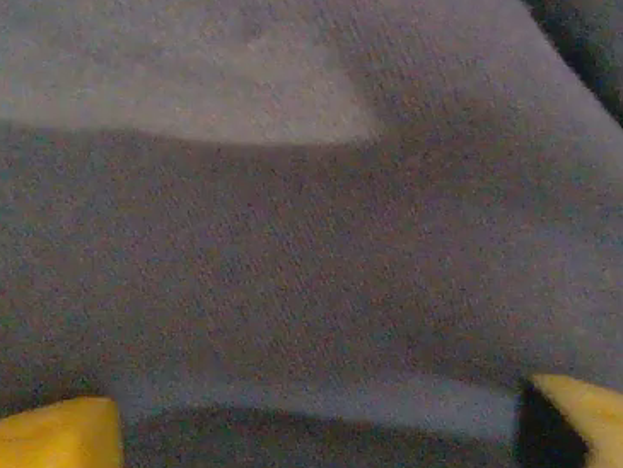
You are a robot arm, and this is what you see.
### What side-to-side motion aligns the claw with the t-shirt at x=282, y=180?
5 mm left.

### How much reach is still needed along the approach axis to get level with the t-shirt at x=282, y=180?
16 mm.

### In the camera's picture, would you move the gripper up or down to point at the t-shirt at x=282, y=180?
Up.

